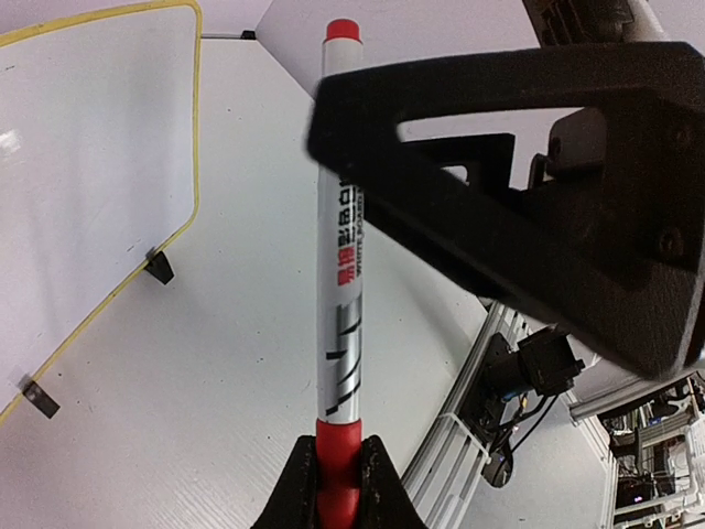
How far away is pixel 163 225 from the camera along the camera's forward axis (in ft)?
0.99

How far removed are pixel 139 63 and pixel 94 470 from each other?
0.927 ft

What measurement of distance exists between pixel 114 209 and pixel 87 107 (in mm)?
83

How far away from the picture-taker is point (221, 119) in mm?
482

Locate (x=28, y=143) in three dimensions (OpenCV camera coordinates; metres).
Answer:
(-0.162, -0.058, 0.139)

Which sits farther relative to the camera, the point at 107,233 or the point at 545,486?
the point at 545,486

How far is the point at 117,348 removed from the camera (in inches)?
10.38

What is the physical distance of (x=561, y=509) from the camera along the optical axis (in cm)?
46.6

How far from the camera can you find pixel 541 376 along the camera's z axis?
419mm

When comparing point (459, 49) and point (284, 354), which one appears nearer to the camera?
point (284, 354)

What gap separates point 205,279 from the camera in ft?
1.14

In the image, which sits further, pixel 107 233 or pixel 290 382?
pixel 290 382

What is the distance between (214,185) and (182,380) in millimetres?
230

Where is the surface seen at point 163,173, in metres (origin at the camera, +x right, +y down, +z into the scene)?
(-0.143, -0.067, 0.271)

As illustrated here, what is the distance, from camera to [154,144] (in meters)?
0.24

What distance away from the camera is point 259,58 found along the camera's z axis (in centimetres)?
63.2

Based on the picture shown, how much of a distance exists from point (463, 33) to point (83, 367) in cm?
65.2
